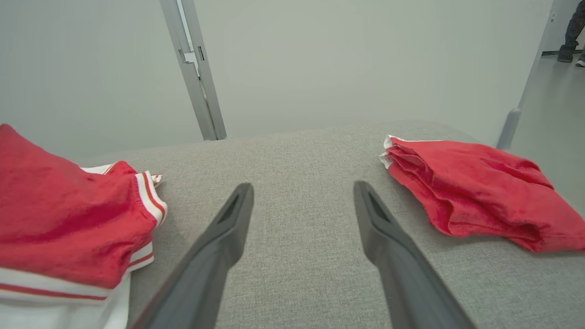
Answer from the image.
Operator: Nearer to camera: the spot at [572, 117], or the garment near [44, 217]?
Robot: the garment near [44, 217]
Operator: Estimate the camera's range to the spot at [148, 56].
Robot: ~668 mm
Operator: nearer the camera? the spot at [175, 316] or the spot at [62, 265]
Robot: the spot at [175, 316]
Operator: Which is farther from the spot the photo was taken from, the spot at [83, 259] or the spot at [134, 226]?
Robot: the spot at [134, 226]
